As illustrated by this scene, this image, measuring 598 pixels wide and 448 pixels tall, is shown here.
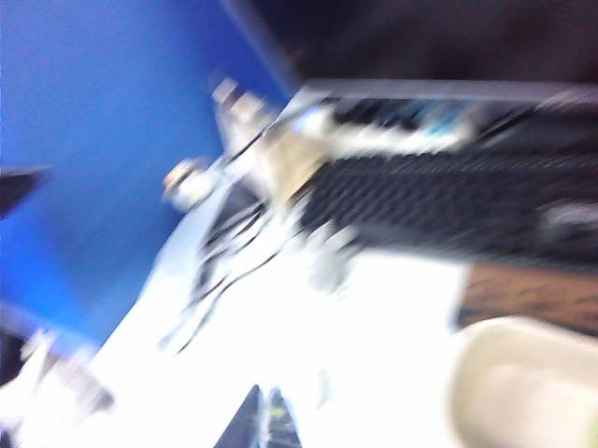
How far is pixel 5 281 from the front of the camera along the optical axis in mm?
560

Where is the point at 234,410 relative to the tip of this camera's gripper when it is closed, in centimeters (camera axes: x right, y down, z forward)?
(-6.9, 17.3, 38.1)

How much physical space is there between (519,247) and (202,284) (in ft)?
1.431

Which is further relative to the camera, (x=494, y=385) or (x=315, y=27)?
(x=315, y=27)

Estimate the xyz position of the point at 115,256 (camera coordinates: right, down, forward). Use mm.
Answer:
(-288, 51, 651)

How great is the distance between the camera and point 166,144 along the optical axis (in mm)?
670

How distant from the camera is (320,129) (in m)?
0.606

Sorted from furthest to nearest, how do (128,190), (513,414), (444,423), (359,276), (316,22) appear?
(128,190) > (359,276) > (316,22) > (513,414) > (444,423)

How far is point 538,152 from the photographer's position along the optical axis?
411 millimetres

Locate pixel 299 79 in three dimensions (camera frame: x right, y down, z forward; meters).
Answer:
(-0.006, -0.180, 0.535)

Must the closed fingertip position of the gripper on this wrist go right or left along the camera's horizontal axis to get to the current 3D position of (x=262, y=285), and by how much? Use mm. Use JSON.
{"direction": "left", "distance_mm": 48}

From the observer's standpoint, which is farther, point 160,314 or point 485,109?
point 160,314

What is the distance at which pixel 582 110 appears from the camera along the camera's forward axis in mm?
432

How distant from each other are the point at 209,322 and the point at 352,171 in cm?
28.2

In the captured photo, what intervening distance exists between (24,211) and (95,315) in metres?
0.190

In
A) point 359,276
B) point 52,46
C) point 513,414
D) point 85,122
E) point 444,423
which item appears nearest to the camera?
point 444,423

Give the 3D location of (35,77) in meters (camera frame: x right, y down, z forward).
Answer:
(-0.336, -0.182, 0.531)

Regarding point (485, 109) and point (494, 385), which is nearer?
point (494, 385)

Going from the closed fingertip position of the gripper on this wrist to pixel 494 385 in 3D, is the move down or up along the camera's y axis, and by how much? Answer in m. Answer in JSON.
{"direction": "down", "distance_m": 0.092}

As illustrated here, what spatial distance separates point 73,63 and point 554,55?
552 mm

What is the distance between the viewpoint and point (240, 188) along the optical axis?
644 millimetres

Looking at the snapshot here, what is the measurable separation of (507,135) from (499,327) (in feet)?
0.748

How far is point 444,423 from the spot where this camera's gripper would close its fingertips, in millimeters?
250

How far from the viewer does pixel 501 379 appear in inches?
13.42

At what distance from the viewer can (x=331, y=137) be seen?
2.015ft

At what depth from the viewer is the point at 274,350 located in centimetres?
49.6

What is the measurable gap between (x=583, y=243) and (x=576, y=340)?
0.093 m
